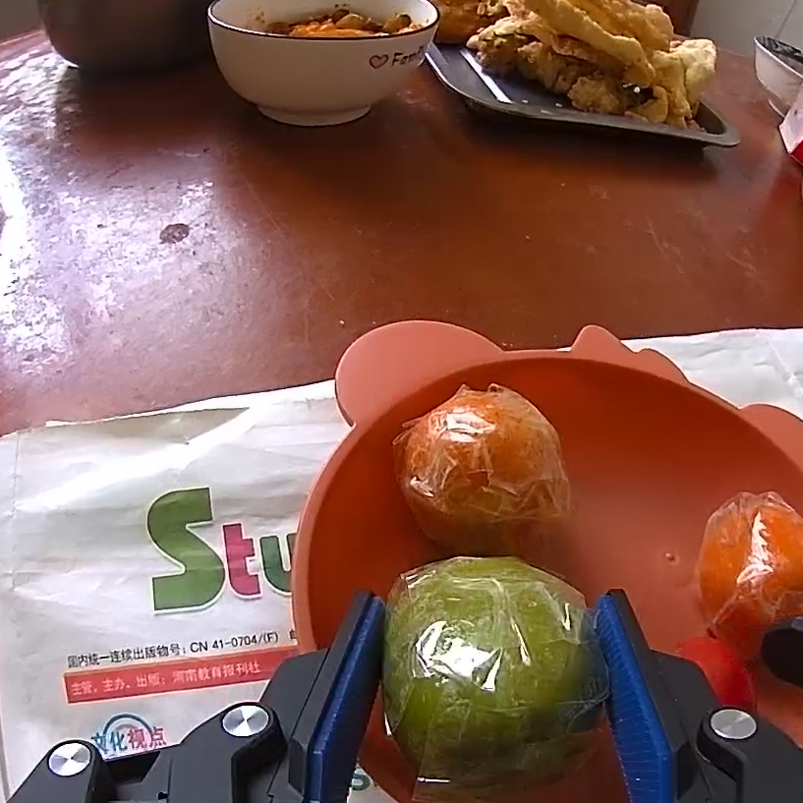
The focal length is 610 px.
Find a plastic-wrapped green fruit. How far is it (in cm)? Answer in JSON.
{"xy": [488, 676], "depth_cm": 9.3}
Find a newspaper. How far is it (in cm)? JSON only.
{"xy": [140, 592], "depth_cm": 12.8}
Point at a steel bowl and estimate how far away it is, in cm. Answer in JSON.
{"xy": [118, 6], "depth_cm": 20.7}
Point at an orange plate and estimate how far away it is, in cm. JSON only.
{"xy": [653, 450], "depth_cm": 17.7}
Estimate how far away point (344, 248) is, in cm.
21.4
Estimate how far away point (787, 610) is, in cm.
13.1
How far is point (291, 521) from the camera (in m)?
0.15
